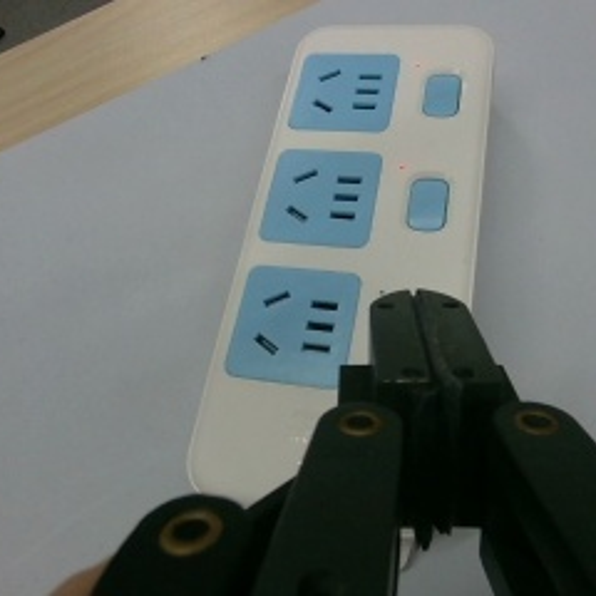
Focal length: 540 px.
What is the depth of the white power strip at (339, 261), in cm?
16.1
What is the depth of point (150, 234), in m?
0.207
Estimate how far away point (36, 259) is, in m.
0.209
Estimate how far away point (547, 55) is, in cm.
21.6
